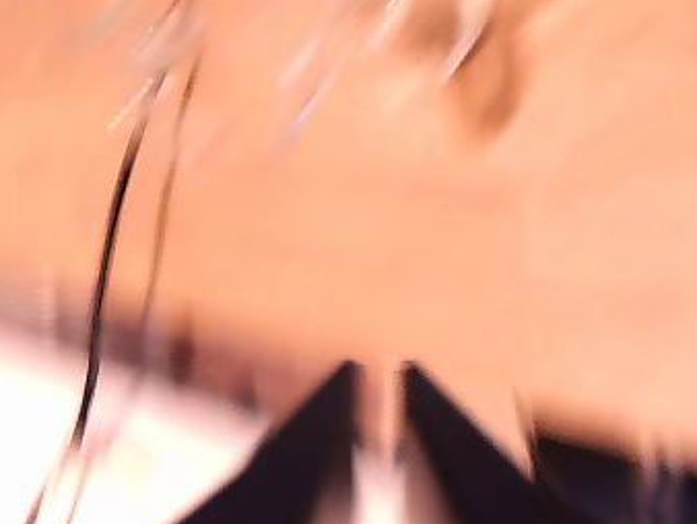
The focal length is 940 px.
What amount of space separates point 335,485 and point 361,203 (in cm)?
19.3

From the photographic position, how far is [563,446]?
0.248 m

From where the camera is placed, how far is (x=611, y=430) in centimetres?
23.9

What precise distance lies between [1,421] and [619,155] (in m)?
0.325

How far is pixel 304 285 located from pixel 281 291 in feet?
0.037

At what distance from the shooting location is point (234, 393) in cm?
33.5

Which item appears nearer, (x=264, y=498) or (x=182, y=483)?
(x=264, y=498)

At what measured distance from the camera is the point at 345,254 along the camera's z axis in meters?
0.298

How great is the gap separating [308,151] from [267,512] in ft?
0.735

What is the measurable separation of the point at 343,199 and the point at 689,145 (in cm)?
11.3

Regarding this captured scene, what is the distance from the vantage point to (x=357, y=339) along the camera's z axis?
0.296 meters

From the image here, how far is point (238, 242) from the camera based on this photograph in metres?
0.332

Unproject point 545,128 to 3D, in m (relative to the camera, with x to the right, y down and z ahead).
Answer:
(0.053, -0.036, 0.248)

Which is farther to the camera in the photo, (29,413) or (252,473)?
(29,413)

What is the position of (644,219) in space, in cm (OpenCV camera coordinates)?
(7.3, -1.0, 23.0)

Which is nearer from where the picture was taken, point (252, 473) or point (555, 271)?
point (252, 473)

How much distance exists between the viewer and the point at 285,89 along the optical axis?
31.4 centimetres

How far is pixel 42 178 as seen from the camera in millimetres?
420

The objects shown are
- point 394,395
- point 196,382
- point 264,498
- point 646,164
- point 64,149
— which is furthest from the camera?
point 64,149

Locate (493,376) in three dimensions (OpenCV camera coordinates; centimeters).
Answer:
(4.0, 3.2, 26.2)

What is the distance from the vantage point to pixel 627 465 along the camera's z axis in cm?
23.6

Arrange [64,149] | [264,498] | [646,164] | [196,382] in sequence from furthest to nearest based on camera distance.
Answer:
[64,149], [196,382], [646,164], [264,498]

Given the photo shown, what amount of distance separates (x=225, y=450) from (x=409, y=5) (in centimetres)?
16.8
